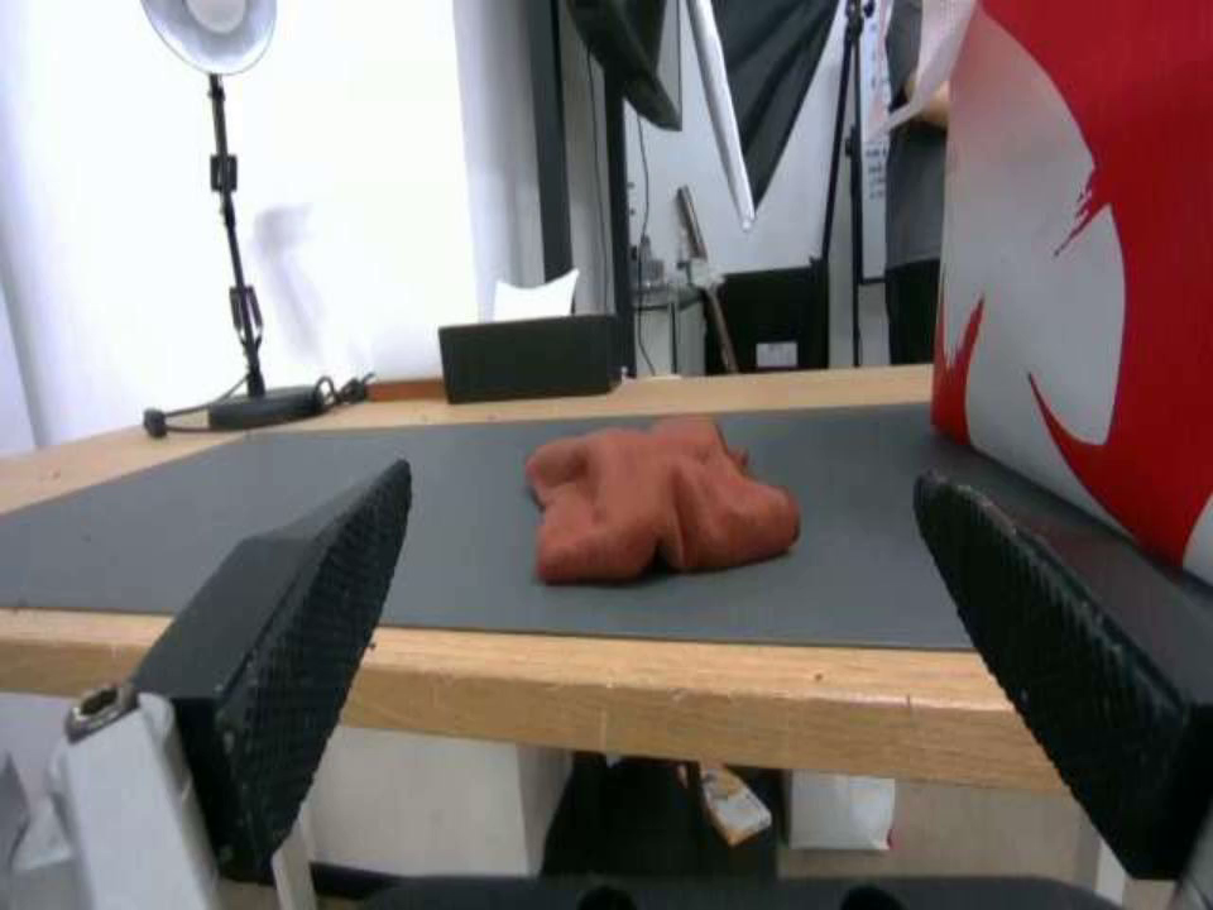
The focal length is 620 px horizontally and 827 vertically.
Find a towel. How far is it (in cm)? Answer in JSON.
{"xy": [658, 498], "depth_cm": 28.6}
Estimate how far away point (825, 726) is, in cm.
20.4
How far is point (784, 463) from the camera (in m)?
0.440
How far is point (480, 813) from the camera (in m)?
1.082
